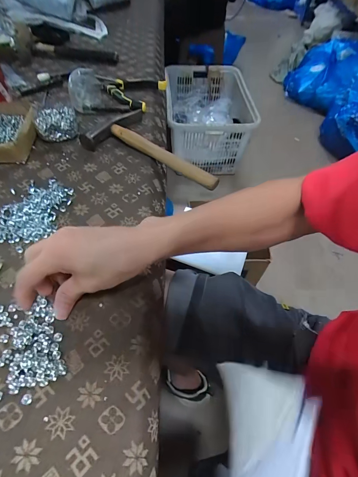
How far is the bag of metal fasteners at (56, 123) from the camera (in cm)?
49.1
